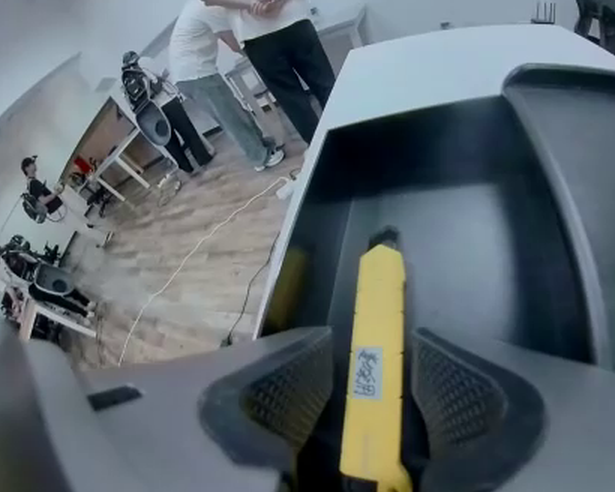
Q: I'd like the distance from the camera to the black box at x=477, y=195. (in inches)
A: Estimated at 4.9 inches.
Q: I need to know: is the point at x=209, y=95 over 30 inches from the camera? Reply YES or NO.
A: YES
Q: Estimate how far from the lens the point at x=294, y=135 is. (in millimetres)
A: Somewhere near 1912 millimetres.
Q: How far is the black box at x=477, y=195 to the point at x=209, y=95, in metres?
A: 1.607 metres or so.
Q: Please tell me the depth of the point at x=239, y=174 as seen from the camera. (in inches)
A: It's 77.3 inches away.
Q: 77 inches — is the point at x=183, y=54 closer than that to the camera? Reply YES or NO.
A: YES
